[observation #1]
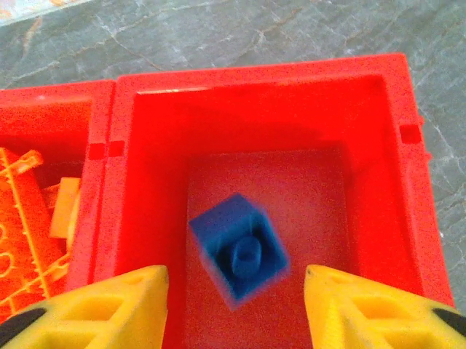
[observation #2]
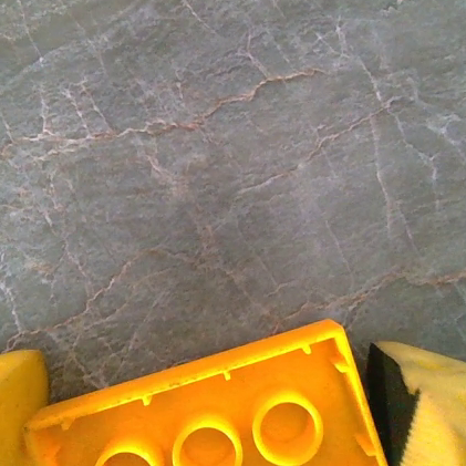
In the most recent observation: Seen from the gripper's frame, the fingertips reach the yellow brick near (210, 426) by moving 0.0cm right, 0.0cm down and 1.4cm back.
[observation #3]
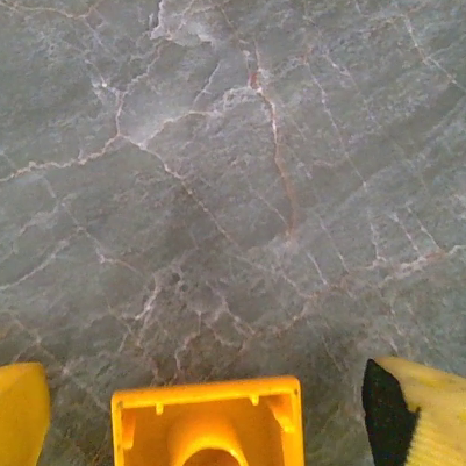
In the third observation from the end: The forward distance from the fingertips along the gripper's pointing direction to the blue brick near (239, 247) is 2.7cm.
